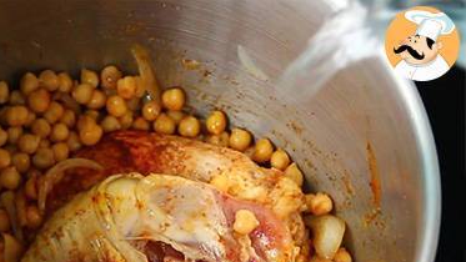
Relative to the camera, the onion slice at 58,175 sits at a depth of 72.4cm.
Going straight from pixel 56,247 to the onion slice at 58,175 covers 4.2cm.
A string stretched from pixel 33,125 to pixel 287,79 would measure 11.3cm.
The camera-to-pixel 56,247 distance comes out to 69.7cm.
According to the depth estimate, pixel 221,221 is 69.9cm from the camera.
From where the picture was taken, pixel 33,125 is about 73.3cm away.
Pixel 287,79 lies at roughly 71.2cm from the camera.
